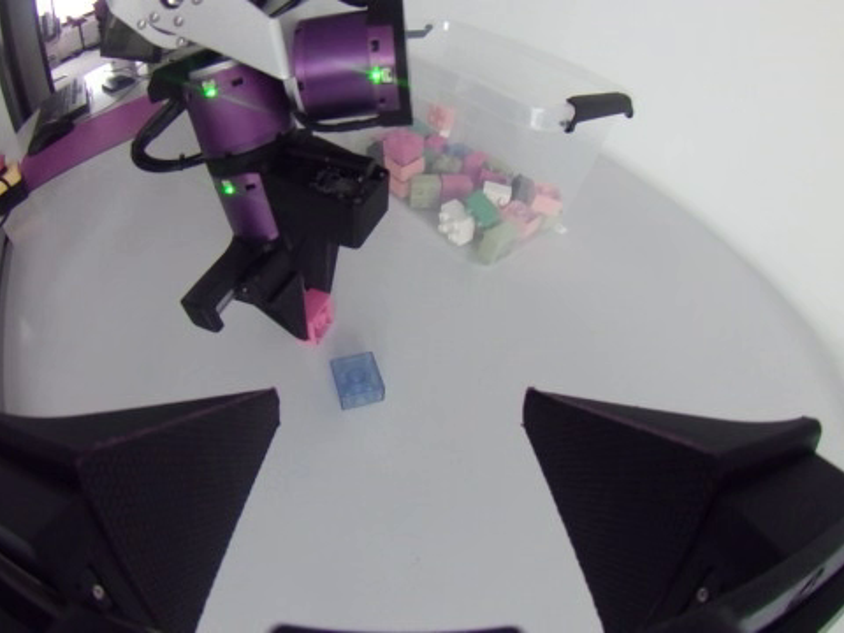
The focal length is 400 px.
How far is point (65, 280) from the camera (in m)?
0.33
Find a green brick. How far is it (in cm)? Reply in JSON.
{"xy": [502, 236], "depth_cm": 34.9}
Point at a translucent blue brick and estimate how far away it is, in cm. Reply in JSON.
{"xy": [357, 377], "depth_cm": 27.0}
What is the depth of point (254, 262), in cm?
22.1
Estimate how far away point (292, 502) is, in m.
0.23
